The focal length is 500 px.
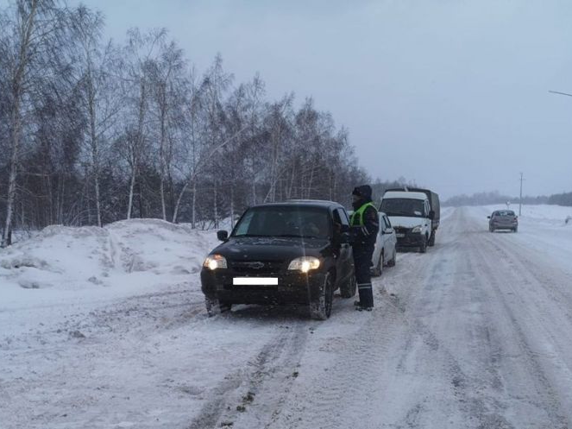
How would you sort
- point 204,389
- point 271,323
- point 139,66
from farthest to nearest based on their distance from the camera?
1. point 139,66
2. point 271,323
3. point 204,389

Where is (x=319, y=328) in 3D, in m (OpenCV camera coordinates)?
(0.44, 1.48, 6.54)

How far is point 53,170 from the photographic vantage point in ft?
66.0

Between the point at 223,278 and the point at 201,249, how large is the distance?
6287mm

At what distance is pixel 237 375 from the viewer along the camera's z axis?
465 centimetres

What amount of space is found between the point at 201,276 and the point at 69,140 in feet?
45.3

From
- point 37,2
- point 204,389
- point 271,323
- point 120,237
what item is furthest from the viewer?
point 37,2

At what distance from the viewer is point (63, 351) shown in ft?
17.2

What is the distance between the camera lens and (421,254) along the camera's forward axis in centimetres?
1762

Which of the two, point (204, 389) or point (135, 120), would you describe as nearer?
point (204, 389)

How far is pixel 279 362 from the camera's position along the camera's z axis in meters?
5.09

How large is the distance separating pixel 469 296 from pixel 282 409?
6.21 metres

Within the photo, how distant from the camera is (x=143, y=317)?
7.01m

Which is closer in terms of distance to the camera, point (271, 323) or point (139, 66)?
point (271, 323)

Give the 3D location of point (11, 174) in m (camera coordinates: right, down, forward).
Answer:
(-9.30, -1.34, 17.09)

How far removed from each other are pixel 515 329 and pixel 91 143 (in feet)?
69.7

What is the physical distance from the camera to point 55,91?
680 inches

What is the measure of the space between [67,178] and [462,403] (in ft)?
83.1

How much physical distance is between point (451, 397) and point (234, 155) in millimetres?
29642

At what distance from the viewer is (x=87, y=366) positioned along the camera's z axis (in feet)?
15.7

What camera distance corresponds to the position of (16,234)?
72.4 feet

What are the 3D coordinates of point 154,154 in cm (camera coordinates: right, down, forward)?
(-726, -332, 2775)

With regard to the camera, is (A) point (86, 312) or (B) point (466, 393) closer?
(B) point (466, 393)
